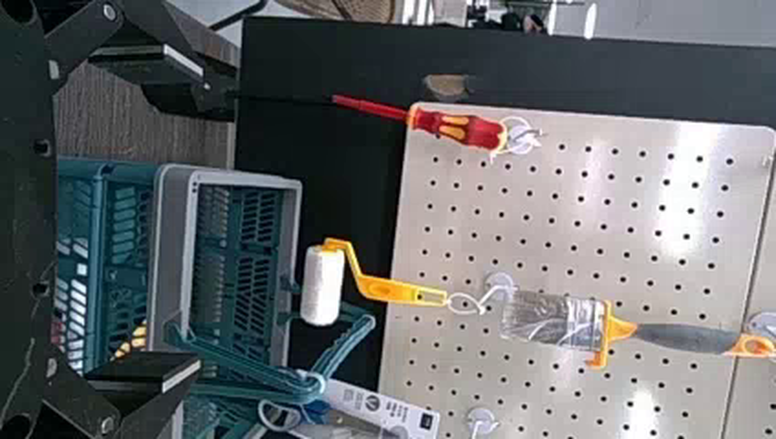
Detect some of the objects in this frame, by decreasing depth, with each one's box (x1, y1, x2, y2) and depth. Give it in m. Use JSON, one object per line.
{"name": "white hook", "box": [447, 273, 518, 315], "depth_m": 0.480}
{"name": "metal pegboard", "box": [381, 104, 774, 439], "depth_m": 0.443}
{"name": "yellow paint roller", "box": [300, 238, 448, 326], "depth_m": 0.424}
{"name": "red screwdriver", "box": [333, 95, 509, 152], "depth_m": 0.389}

